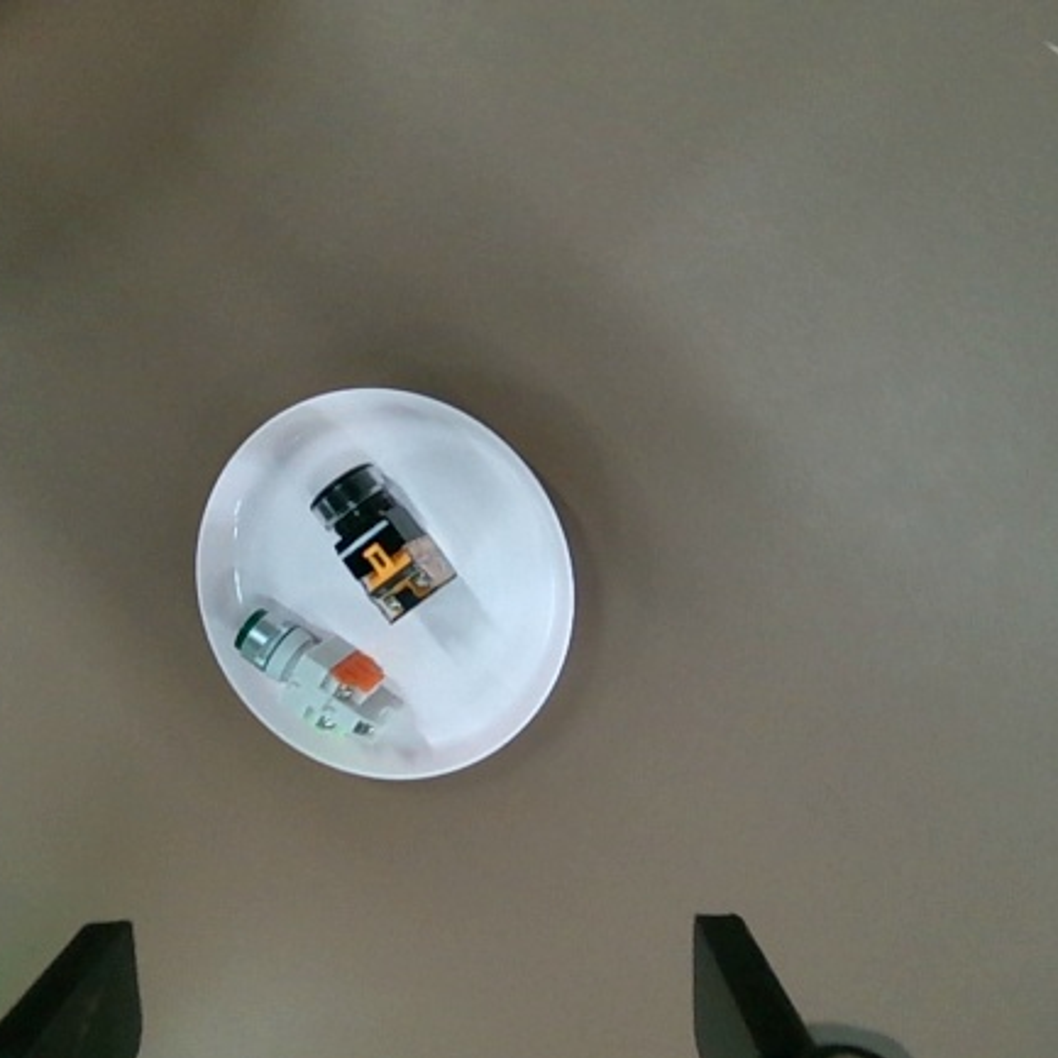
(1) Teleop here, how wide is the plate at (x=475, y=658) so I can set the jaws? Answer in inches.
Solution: Roughly 7.1 in.
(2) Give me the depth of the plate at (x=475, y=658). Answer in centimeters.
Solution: Roughly 44.1 cm.
